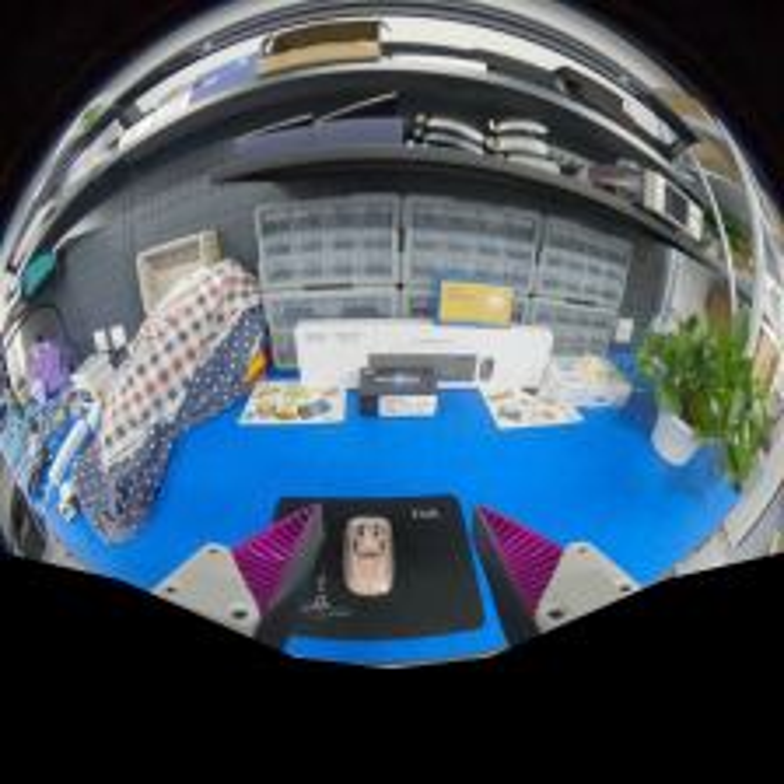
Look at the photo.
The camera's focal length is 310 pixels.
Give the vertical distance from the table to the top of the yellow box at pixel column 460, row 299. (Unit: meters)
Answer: 0.232
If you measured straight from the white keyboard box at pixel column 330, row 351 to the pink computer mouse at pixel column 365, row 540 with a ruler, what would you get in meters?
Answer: 0.377
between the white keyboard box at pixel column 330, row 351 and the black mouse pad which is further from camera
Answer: white keyboard box
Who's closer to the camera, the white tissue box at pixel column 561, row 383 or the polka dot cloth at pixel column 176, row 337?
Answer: polka dot cloth
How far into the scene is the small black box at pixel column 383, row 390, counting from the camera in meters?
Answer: 0.556
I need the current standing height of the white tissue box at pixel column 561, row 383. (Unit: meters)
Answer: 0.069
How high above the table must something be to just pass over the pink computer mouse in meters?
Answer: 0.026
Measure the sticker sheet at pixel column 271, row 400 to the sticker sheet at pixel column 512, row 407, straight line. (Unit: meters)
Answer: 0.503
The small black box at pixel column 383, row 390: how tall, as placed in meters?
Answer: 0.056
